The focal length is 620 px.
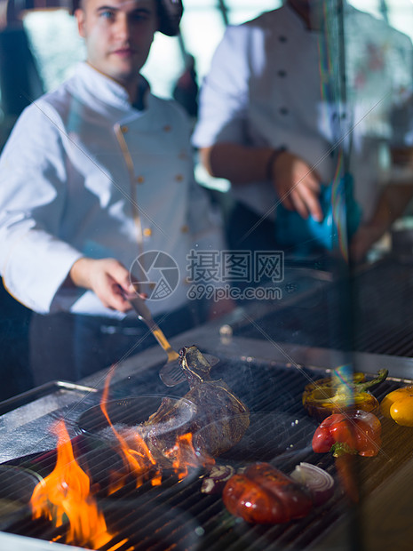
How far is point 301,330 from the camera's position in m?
1.27

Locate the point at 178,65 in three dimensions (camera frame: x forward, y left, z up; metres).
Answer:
(1.31, 0.06, 0.45)

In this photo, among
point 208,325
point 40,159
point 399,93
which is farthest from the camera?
point 399,93

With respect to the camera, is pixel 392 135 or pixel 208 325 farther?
pixel 392 135

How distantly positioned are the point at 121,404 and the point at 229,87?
919mm

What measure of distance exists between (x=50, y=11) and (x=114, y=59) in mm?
145

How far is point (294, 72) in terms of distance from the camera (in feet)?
5.34

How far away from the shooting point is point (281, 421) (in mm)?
856

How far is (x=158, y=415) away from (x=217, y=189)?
32.2 inches

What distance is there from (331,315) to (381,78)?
1.22m

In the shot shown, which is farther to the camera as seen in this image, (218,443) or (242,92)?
(242,92)

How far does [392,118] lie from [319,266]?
1.21 metres

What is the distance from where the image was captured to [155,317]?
3.62ft

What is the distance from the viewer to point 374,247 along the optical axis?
77.7 inches

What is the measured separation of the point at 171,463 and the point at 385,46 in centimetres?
183

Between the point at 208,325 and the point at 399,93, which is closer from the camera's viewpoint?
the point at 208,325

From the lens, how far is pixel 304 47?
5.11 feet

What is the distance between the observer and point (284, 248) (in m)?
1.30

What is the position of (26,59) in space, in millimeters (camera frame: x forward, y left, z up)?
(1100, 322, 386)

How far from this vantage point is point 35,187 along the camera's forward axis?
1054mm

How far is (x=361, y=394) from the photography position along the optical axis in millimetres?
895

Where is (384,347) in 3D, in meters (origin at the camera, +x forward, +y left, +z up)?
(1.19, -0.34, -0.14)

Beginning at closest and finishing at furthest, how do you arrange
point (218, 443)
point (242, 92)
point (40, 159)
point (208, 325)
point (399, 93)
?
point (218, 443)
point (40, 159)
point (208, 325)
point (242, 92)
point (399, 93)
